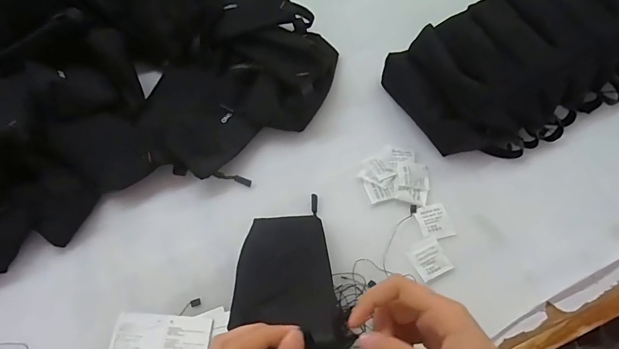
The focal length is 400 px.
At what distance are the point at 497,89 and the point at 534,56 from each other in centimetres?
5.9

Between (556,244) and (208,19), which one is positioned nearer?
(556,244)

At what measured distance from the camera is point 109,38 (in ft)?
1.727

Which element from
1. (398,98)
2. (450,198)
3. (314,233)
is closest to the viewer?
(314,233)

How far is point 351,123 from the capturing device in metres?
0.554

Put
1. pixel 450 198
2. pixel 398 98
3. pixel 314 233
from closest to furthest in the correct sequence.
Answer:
pixel 314 233, pixel 450 198, pixel 398 98

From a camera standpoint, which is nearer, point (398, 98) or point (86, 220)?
point (86, 220)

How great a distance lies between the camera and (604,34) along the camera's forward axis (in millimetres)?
514

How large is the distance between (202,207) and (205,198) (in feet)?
0.042

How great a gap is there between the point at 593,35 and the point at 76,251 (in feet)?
2.315

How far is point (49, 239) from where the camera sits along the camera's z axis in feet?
1.562

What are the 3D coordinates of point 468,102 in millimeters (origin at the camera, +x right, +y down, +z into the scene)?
(207, -93, 516)

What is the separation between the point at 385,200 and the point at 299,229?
11.9cm

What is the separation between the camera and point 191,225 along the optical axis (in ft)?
1.599

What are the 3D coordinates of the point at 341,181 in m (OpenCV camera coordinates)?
(0.040, 0.009, 0.507)

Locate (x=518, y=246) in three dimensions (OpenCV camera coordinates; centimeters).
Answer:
(24.3, 8.3, 46.0)

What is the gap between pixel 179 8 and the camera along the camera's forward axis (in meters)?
0.566

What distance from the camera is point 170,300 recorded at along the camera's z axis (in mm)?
436

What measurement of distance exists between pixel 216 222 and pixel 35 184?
219 mm

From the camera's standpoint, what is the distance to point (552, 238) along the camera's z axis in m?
0.464

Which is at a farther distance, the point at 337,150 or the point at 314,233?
the point at 337,150

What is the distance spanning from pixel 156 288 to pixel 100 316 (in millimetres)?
66

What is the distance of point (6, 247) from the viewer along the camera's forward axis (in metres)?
0.458
